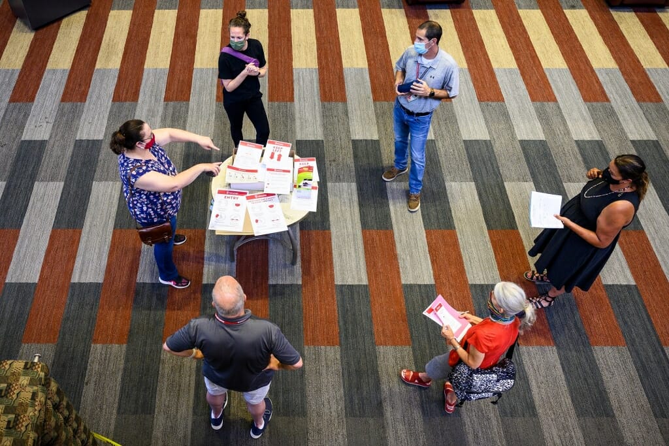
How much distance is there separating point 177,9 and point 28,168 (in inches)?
110

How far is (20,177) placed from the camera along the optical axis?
462 cm

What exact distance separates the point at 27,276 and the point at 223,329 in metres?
2.40

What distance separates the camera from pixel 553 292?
4.01m

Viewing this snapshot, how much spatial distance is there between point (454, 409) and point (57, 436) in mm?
2494

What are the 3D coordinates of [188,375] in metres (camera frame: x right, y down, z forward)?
(-1.05, 1.10, 3.63)

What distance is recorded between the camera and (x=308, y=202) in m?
3.83

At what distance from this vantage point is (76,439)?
2.77m

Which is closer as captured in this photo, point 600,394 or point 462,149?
point 600,394

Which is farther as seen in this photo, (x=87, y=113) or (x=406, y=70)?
(x=87, y=113)

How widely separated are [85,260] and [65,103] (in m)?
2.01

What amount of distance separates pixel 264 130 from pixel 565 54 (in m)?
3.86

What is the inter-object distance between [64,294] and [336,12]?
453 centimetres

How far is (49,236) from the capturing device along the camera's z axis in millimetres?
4266

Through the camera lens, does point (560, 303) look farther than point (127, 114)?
No

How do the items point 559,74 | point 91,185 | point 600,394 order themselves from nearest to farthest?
point 600,394 → point 91,185 → point 559,74

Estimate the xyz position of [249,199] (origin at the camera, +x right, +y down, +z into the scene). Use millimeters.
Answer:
(-629, -175, 3750)

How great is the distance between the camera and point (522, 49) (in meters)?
6.04

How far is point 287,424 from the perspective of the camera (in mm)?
3479

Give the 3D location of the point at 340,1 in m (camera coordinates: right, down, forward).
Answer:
(0.07, -2.84, 6.48)

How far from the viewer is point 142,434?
134 inches

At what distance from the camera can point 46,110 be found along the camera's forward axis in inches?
203

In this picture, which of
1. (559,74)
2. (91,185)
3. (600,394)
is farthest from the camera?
(559,74)
